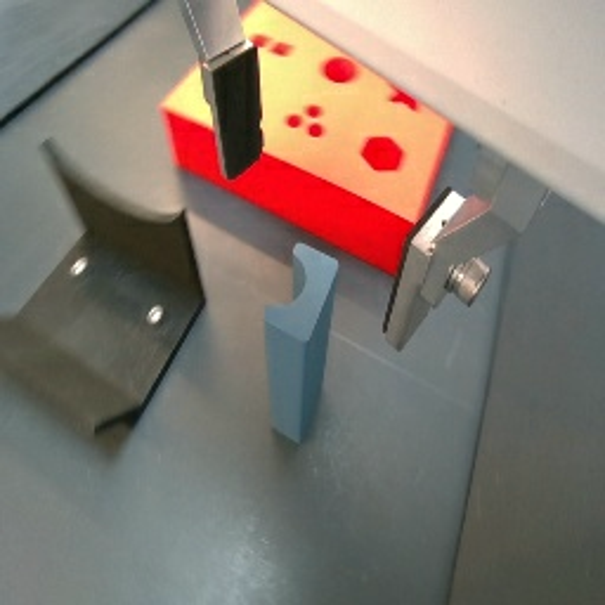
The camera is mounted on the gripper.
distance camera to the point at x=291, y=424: 22.6 cm
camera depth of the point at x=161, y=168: 35.6 cm
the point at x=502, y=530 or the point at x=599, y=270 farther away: The point at x=599, y=270
